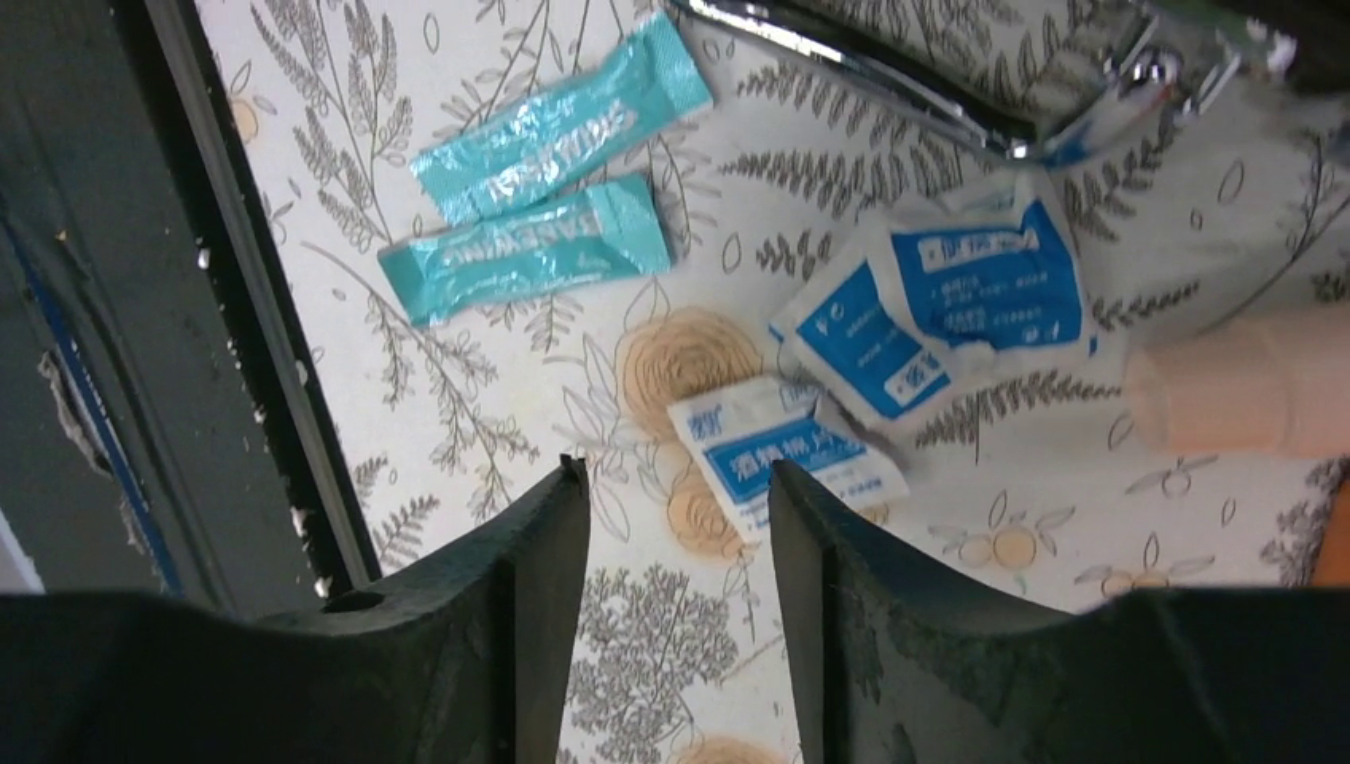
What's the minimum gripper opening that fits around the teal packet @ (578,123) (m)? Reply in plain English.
For the teal packet @ (578,123), the width is 0.021 m.
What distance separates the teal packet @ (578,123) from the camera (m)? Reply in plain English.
The distance from the camera to the teal packet @ (578,123) is 0.161 m.
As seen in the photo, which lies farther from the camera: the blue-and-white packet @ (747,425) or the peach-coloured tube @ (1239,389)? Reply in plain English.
Comparing how far the blue-and-white packet @ (747,425) and the peach-coloured tube @ (1239,389) are from the camera, the farther is the blue-and-white packet.
